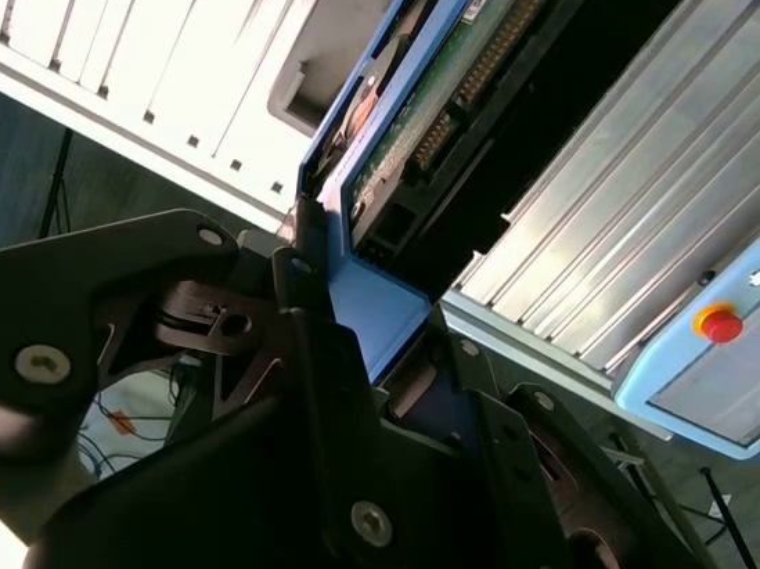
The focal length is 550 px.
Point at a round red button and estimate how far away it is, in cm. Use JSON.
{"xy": [723, 327], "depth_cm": 47.8}
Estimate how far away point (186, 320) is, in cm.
10.9
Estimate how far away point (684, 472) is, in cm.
181.0
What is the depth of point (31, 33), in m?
0.415
